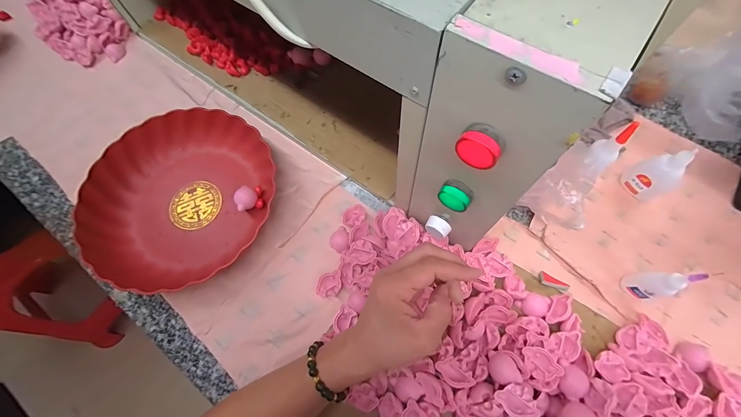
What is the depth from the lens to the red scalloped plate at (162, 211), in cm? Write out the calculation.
Edges: (77, 195), (273, 195)
Real span across the line of sight ≈ 25.5 cm
Apparent span = 273 - 77 = 196 px
Focal length ≈ 320 px
Depth = focal length · real span / apparent span = 320 · 25.5 / 196 = 41.6 cm
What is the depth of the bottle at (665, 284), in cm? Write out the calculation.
Edges: (627, 275), (719, 275)
Real span across the line of sight ≈ 9.4 cm
Apparent span = 719 - 627 = 92 px
Depth = focal length · real span / apparent span = 320 · 9.4 / 92 = 32.7 cm
